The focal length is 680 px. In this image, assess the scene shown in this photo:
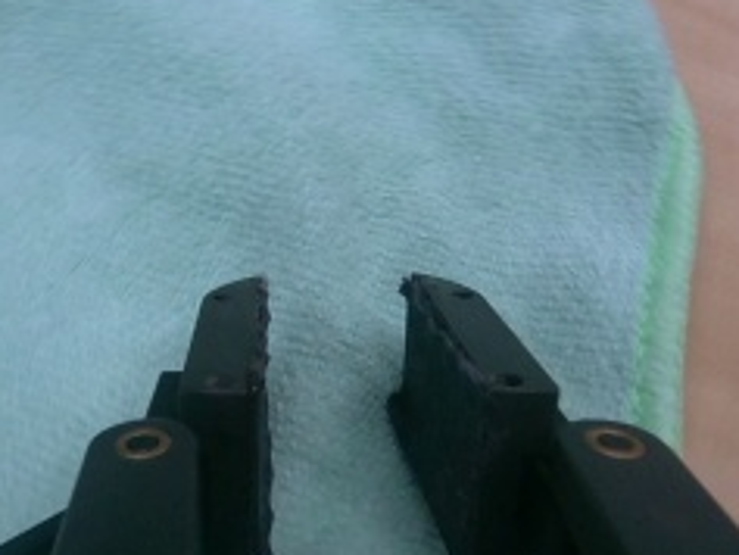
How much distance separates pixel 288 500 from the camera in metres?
0.09

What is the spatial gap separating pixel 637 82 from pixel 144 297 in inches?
4.25

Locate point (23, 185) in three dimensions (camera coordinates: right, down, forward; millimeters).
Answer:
(-73, -20, 135)

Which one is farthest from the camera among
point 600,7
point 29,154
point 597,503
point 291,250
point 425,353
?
point 600,7

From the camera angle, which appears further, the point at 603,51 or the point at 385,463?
the point at 603,51

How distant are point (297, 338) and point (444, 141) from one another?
0.182ft

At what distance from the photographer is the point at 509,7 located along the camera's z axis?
0.17 metres

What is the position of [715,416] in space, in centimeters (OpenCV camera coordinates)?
(5.4, 2.2, 11.3)

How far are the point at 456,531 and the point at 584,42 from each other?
119mm

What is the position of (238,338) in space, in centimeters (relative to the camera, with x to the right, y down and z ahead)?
(-1.6, 0.8, 8.2)

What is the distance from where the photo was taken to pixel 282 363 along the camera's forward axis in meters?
0.10

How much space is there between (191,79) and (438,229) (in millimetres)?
71

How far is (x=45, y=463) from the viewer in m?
0.09

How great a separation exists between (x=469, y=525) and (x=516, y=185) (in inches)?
2.79

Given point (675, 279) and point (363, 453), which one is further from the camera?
point (675, 279)

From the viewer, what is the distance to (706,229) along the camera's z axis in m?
0.13

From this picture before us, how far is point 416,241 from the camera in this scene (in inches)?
4.71

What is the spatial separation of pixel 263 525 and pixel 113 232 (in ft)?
0.23

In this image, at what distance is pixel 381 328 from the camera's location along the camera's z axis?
0.349 ft

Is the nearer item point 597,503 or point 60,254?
point 597,503

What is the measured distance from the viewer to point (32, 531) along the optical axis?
0.06 meters

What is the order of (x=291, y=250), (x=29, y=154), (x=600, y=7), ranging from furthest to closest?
(x=600, y=7) → (x=29, y=154) → (x=291, y=250)

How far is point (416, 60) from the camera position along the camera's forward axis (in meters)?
0.16
